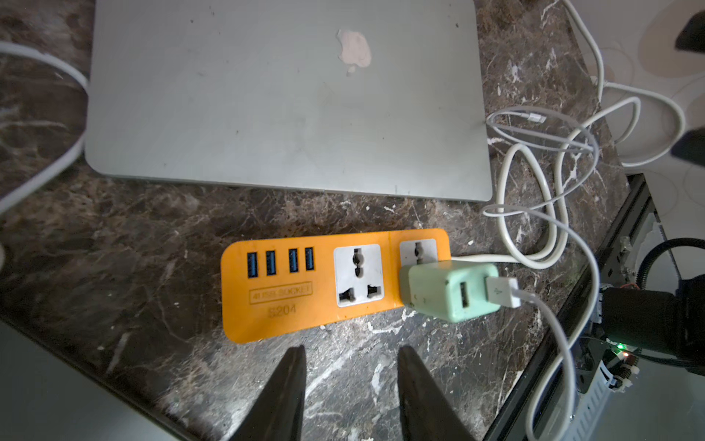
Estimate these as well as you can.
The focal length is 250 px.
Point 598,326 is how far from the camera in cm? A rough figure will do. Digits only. 30
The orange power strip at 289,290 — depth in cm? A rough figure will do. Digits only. 14
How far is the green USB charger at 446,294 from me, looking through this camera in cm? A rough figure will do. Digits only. 13
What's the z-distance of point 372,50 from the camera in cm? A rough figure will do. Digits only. 20
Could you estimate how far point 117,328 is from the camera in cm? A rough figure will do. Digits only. 13
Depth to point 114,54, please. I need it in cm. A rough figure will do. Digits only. 13
